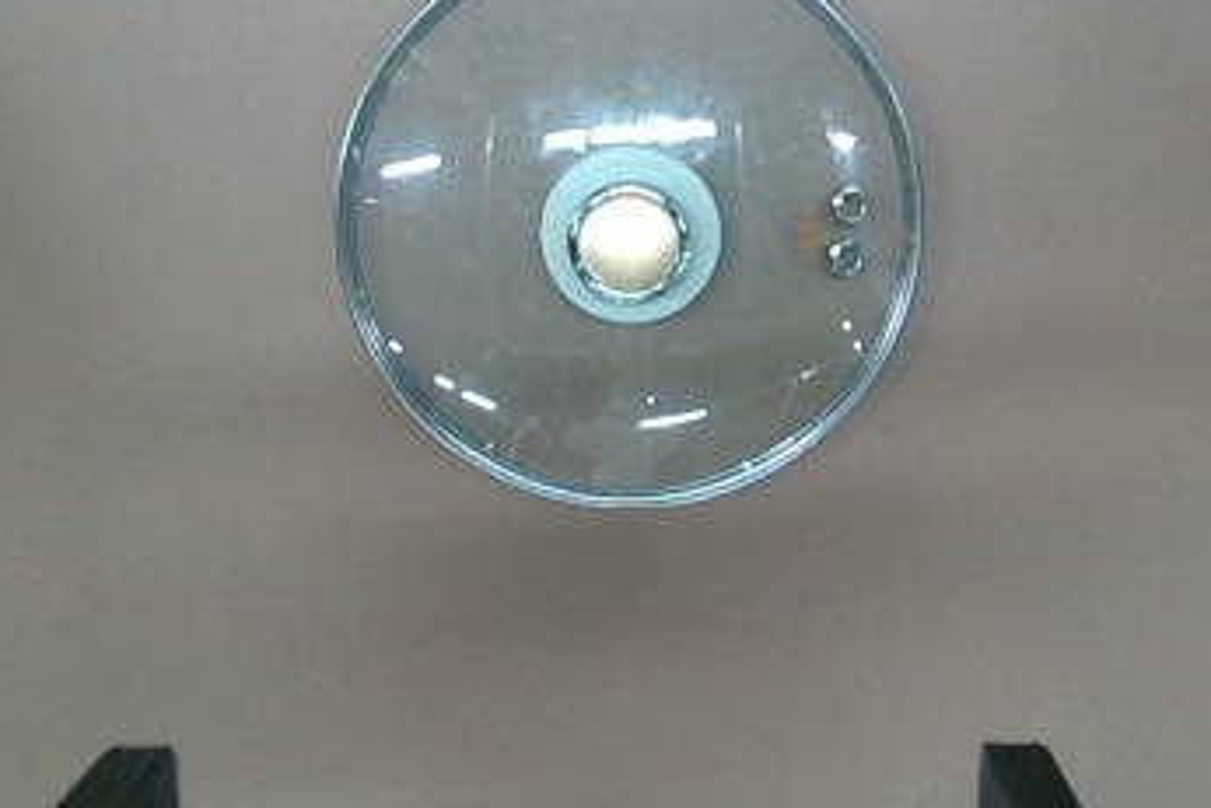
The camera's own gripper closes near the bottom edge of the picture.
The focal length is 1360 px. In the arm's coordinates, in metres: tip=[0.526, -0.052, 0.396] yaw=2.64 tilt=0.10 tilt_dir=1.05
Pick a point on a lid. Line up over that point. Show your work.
Lid: pixel (631, 194)
Where the gripper would land: (643, 254)
Gap right in the picture ≈ -0.005 m
Gap up in the picture ≈ 0.021 m
Picture right, in the arm's axes = (cos(yaw), sin(yaw)) = (cos(2.64), sin(2.64)) = (-0.877, 0.481)
Picture up, in the arm's axes = (-sin(yaw), cos(yaw)) = (-0.481, -0.877)
Move = gap right × picture right + gap up × picture up = -0.005 × (-0.877, 0.481) + 0.021 × (-0.481, -0.877) = (-0.006, -0.021) m
Goal = tip + move = (0.526, -0.052) + (-0.006, -0.021) = (0.520, -0.073) m
Length of the move = √((-0.006)² + (-0.021)²) = 0.022 m
Lined up before moving (within 0.02 m)? 0.022 ≥ 0.02, so no
